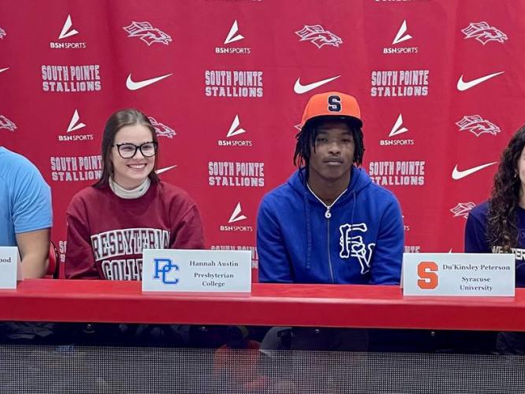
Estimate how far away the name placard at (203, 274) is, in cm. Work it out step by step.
Endpoints: (141, 270), (252, 271)
Real size ≈ 18.7 cm
Size in pixels = sqrt((252 - 141)^2 + (271 - 270)^2) = 111 px
Focal length ≈ 630 px
Depth = focal length * real size / size in pixels = 630 * 18.7 / 111 = 106.1 cm
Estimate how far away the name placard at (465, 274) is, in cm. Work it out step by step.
Endpoints: (401, 274), (515, 274)
Real size ≈ 19.0 cm
Size in pixels = 515 - 401 = 114 px
Depth = focal length * real size / size in pixels = 630 * 19.0 / 114 = 105.0 cm
